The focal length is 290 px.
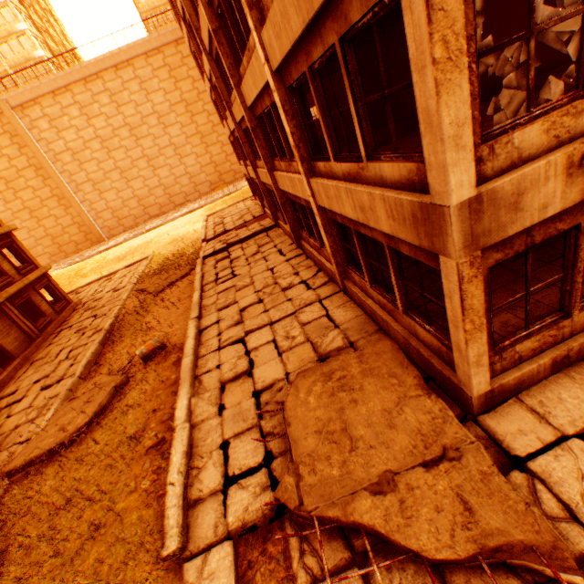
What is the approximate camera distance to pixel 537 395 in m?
4.46

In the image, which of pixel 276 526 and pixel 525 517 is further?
pixel 276 526

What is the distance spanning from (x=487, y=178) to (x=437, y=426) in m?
3.30

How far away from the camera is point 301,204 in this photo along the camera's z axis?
10.9 metres

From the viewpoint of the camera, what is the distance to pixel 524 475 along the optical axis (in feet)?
12.3

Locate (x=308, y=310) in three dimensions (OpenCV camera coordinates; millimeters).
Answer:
(506, 561, 8750)

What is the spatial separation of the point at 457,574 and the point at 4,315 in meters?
21.9

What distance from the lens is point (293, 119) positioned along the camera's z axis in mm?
6754

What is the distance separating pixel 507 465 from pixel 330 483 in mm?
2440

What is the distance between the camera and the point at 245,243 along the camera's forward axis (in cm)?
1716

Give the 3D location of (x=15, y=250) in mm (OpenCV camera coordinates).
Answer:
(-17990, -2706, 19031)

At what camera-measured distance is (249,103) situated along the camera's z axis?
10039 millimetres

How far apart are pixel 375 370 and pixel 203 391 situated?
445 centimetres

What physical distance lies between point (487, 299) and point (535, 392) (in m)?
1.97

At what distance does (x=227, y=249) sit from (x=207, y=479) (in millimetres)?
14039

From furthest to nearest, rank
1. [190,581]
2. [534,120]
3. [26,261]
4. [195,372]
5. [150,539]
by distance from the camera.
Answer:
[26,261] → [195,372] → [150,539] → [190,581] → [534,120]

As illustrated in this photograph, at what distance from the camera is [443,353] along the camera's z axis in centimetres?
496

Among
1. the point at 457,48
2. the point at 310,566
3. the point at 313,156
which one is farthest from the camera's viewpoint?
the point at 313,156

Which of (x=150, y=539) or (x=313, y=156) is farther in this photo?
(x=313, y=156)

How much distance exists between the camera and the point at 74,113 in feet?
119

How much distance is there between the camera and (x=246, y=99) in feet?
33.4

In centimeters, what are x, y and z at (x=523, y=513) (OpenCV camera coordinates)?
(248, 237, 313)

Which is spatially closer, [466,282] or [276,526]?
[466,282]
